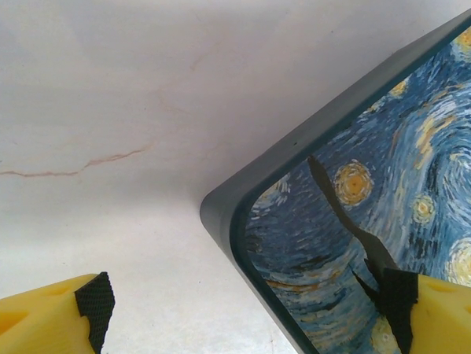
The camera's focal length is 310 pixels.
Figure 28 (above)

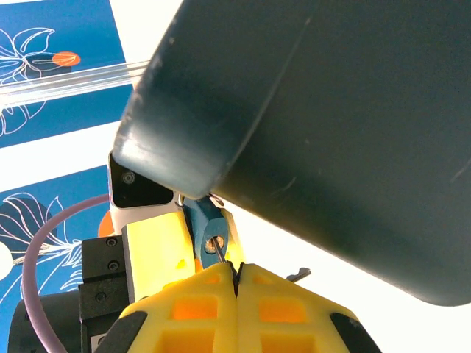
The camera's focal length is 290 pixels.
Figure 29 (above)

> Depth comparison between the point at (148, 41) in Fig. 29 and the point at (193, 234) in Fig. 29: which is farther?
the point at (148, 41) in Fig. 29
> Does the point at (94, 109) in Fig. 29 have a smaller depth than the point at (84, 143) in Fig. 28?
no
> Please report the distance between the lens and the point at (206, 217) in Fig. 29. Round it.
~11 cm
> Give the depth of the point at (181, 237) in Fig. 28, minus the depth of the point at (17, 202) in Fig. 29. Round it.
-55 cm
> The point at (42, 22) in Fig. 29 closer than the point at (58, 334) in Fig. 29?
no
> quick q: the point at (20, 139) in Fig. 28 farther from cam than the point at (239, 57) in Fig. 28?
no
